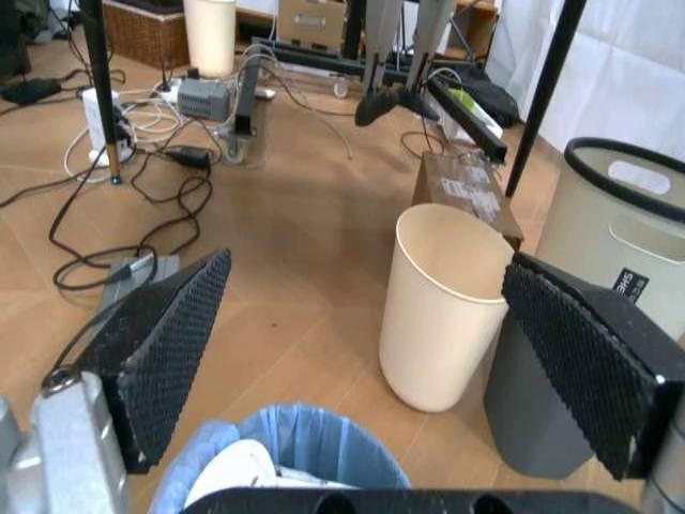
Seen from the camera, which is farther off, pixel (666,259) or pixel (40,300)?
pixel (40,300)
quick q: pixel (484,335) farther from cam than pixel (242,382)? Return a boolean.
false
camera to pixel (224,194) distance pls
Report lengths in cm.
108.2 cm
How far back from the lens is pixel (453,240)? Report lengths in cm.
72.1 cm
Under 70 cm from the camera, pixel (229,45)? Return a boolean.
false
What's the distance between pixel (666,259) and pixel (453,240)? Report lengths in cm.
34.4 cm
